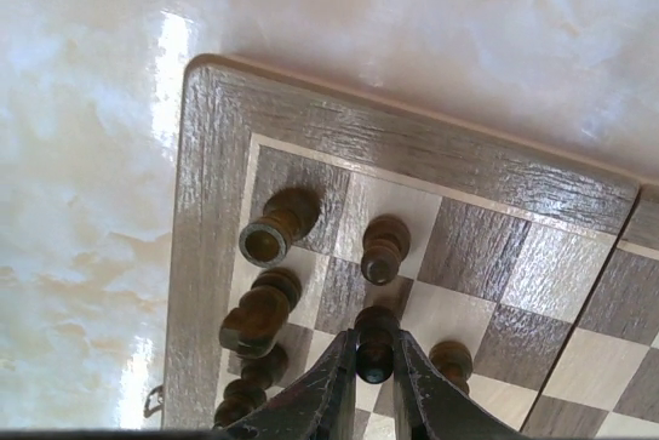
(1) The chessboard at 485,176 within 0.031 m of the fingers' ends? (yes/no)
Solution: No.
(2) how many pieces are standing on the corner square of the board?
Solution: just one
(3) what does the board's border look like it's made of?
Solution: wood, or a wood-grain finish
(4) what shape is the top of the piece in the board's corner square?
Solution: It's round, with a raised rim around a hollow center.
